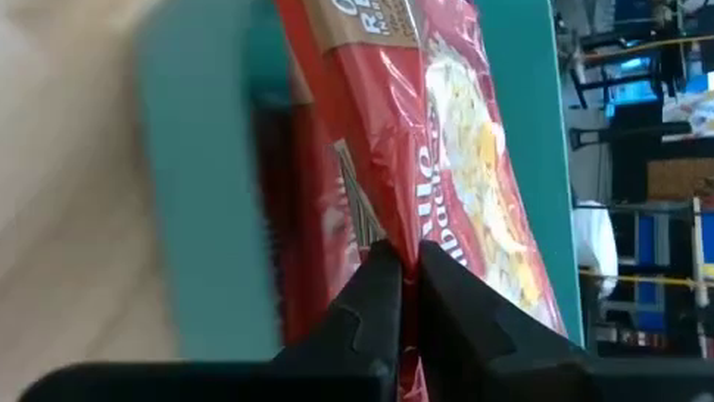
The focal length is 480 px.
- distance camera the point at (440, 323)
Use metres.
= 0.08
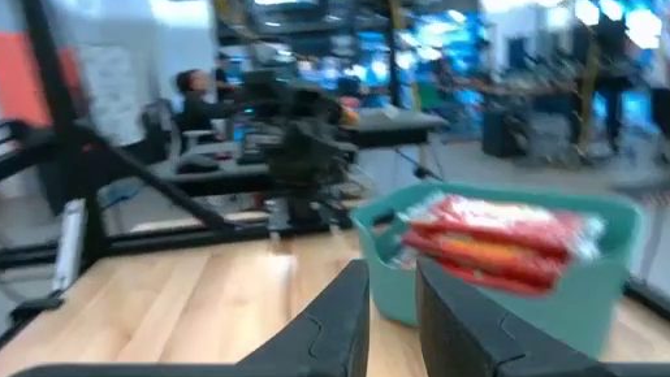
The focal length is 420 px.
- distance camera the point at (9, 165)
Use metres.
= 0.69
